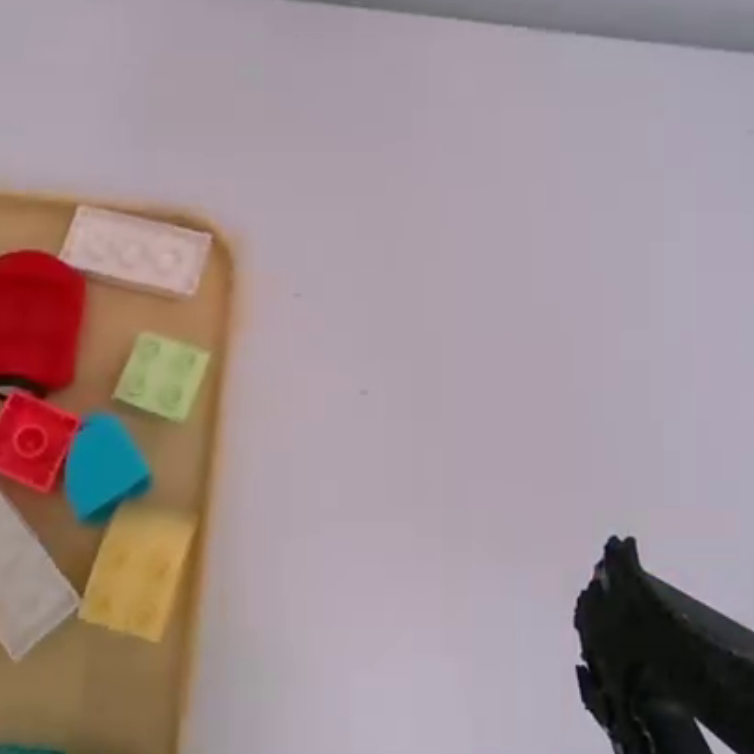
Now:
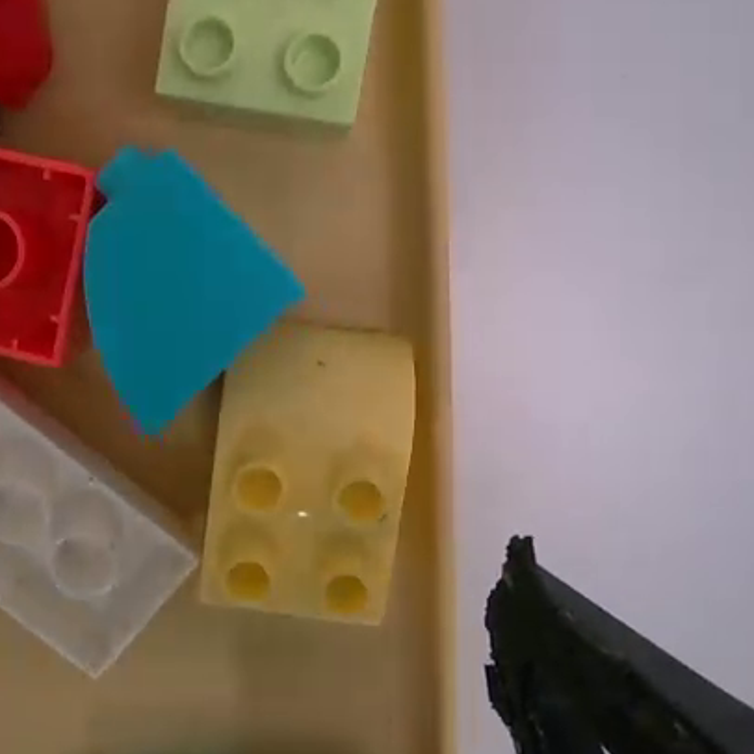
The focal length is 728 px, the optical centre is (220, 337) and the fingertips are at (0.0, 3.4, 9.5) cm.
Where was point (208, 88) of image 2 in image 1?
[133, 398]
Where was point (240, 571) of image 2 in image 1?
[99, 601]
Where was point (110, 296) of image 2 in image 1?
[77, 462]
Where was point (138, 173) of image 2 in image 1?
[99, 419]
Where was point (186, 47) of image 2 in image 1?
[128, 382]
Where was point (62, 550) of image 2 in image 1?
[18, 591]
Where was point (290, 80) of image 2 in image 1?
[162, 400]
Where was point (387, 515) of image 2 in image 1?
[167, 583]
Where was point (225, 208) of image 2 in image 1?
[130, 439]
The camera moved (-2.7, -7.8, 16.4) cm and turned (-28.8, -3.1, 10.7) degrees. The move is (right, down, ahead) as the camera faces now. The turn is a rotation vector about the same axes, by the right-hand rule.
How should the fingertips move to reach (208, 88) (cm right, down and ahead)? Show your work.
In image 1: (133, 398)
Lens distortion: small
Corrected for the turn = (133, 398) rotated by (28.8, 3.1, -10.7) degrees = (145, 29)
Shift in x = 145 - 208 = -63 px
Pixels from centre = 145 - 220 = -75 px
Depth = (focal length * move right - pixels from centre * move ahead) / shift = (728 * (-2.7) - (-75) * 16.4) / (-63) = (-1965.6 - (-1230)) / (-63) = -735.6 / (-63) = 11.7 cm
Right of the camera = (x - centre x) * depth / focal length = (208 - 220) * 11.7 / 728 = -0.2 cm
Down from the camera = (y - centre y) * depth / focal length = (88 - 337) * 11.7 / 728 = -4.0 cm
Offset = (right, down, depth) - fingertips = (-0.2, -4.0, 11.7) - (0.0, 3.4, 9.5) = (-0.2, -7.4, 2.2) cm
Between the fingers? no
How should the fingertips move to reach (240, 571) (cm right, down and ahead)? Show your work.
In image 1: (99, 601)
Lens distortion: small
Corrected for the turn = (99, 601) rotated by (28.8, 3.1, -10.7) degrees = (160, 238)
Shift in y = 238 - 571 = -333 px
Pixels from centre = 238 - 337 = -99 px
Depth = (focal length * move down - pixels from centre * move ahead) / shift = (728 * (-7.8) - (-99) * 16.4) / (-333) = (-5678.4 - (-1623.6)) / (-333) = -4054.8 / (-333) = 12.2 cm
Right of the camera = (x - centre x) * depth / focal length = (240 - 220) * 12.2 / 728 = 0.3 cm
Down from the camera = (y - centre y) * depth / focal length = (571 - 337) * 12.2 / 728 = 3.9 cm
Offset = (right, down, depth) - fingertips = (0.3, 3.9, 12.2) - (0.0, 3.4, 9.5) = (0.3, 0.5, 2.7) cm
Between the fingers? no
